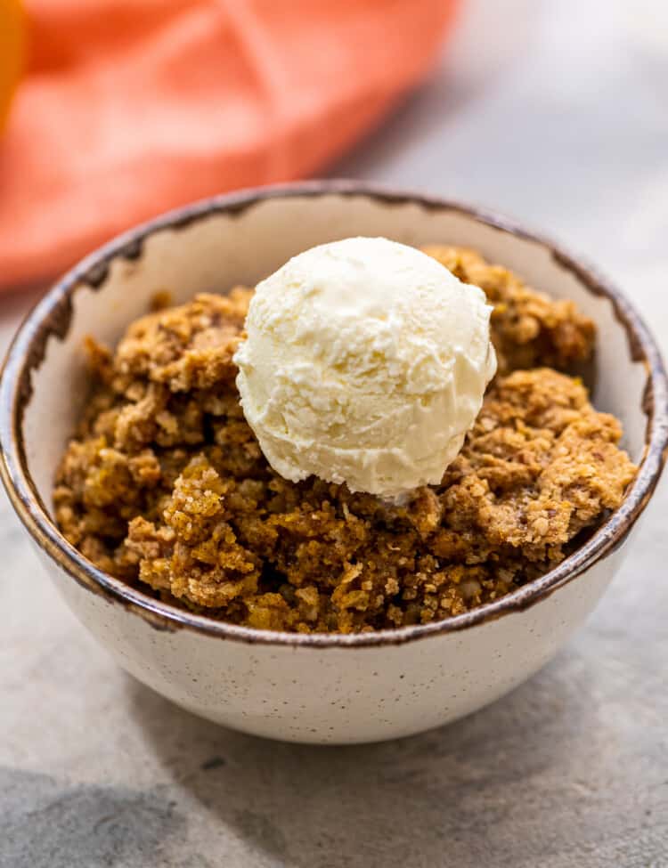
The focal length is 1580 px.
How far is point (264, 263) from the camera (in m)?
0.37
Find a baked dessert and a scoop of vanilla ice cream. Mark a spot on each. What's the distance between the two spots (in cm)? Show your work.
Baked dessert: pixel (316, 531), depth ≈ 29.8 cm
Scoop of vanilla ice cream: pixel (364, 366), depth ≈ 29.1 cm
Gap across the image ≈ 3.2 cm
Depth gap = 29.8 - 29.1 = 0.7 cm
Distance = √(gap across the image² + depth gap²) = √(3.2² + 0.7²) = 3.3 cm
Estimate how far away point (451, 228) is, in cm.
36.4
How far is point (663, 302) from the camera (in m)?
0.44
